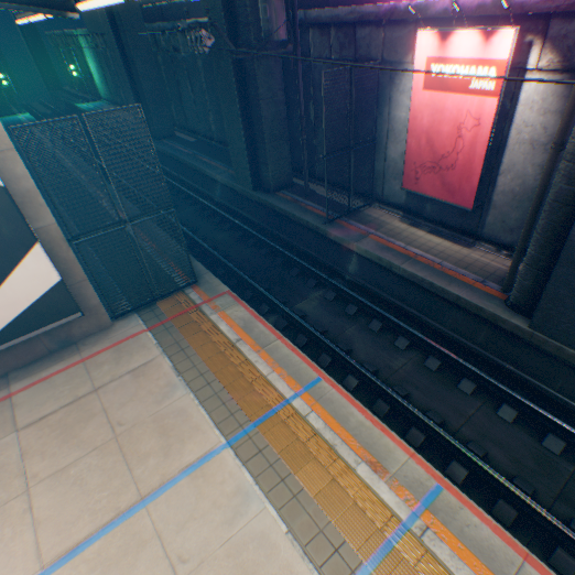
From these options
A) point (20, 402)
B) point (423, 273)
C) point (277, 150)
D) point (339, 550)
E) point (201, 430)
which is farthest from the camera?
point (277, 150)

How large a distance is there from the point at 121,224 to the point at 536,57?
35.0 feet

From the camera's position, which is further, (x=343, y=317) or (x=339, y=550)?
(x=343, y=317)

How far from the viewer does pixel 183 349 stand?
8.80m

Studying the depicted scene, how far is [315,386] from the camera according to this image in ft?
24.6

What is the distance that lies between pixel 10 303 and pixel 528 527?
35.1ft

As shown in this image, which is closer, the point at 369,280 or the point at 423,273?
the point at 423,273

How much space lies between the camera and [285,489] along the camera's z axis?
230 inches

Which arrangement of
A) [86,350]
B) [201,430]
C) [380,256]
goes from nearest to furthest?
1. [201,430]
2. [86,350]
3. [380,256]

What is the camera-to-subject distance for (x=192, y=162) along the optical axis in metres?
21.0

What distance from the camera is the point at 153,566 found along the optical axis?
17.0 ft

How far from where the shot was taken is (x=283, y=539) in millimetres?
5239

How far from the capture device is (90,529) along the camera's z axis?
5.72 m

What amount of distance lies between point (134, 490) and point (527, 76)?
12320 mm

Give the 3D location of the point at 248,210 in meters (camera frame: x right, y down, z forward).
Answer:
(-1.80, -3.64, 17.22)

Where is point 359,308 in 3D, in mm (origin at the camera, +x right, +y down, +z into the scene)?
(2328, 694, 11045)

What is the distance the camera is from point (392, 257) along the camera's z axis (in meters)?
11.2

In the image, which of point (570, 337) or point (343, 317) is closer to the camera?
point (570, 337)

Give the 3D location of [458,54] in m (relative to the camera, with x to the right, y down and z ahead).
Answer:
(4.38, -5.90, 8.89)

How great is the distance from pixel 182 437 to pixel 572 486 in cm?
764

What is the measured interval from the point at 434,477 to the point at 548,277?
5.26 m

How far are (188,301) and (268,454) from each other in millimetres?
5370

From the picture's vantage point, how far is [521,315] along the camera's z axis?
8471 mm
